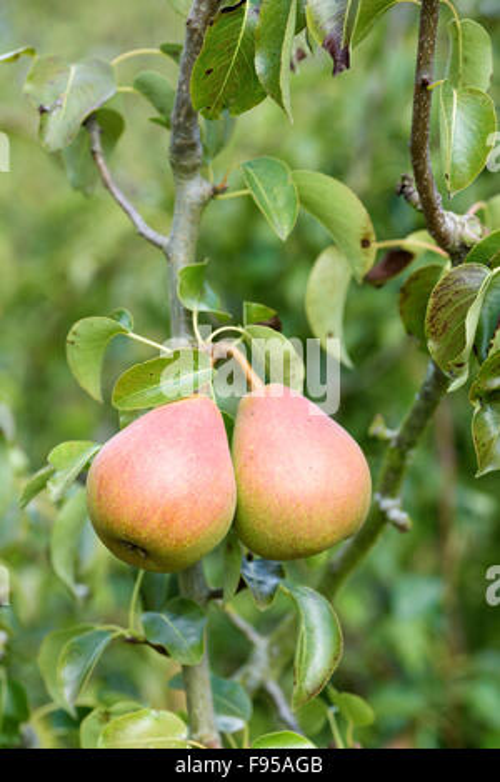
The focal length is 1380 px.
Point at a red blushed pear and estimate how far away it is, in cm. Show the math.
Location: (295, 476)
Edges: (270, 385), (317, 552)
Apparent size = sqrt((317 - 270)**2 + (552 - 385)**2) = 173 px
Physical size ~ 8.1 cm
Depth = focal length * physical size / apparent size = 1380 * 8.1 / 173 = 64.6 cm
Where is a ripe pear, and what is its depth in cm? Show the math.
Location: (164, 487)
Edges: (132, 564), (202, 397)
Apparent size = sqrt((202 - 132)**2 + (564 - 397)**2) = 181 px
Physical size ~ 8.3 cm
Depth = focal length * physical size / apparent size = 1380 * 8.3 / 181 = 63.3 cm
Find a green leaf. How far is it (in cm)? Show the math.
Location: (314, 642)
Edges: (312, 589), (312, 697)
Apparent size = 697 - 589 = 108 px
Physical size ~ 5.4 cm
Depth = focal length * physical size / apparent size = 1380 * 5.4 / 108 = 69.0 cm
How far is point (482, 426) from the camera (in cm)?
64.3
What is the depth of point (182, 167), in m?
0.725
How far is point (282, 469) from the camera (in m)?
0.645
